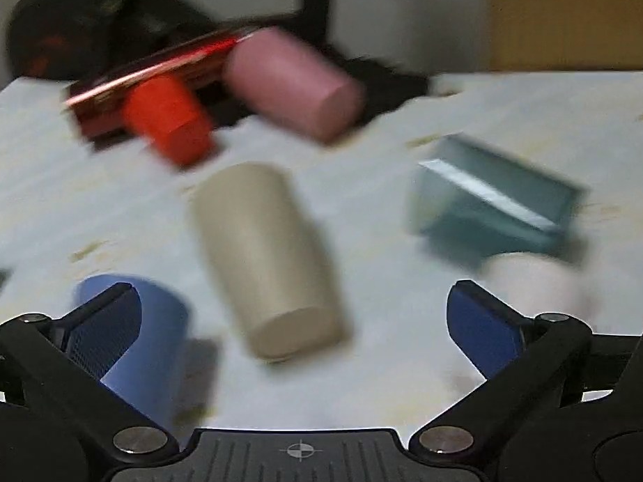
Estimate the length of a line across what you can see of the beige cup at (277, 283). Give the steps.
True size ≈ 11.8 cm
Endpoints: (226, 168), (309, 353)
Size in pixels = sqrt((309 - 226)^2 + (353 - 168)^2) = 203 px
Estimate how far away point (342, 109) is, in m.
0.420
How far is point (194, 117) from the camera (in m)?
0.420
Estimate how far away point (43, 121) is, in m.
0.565
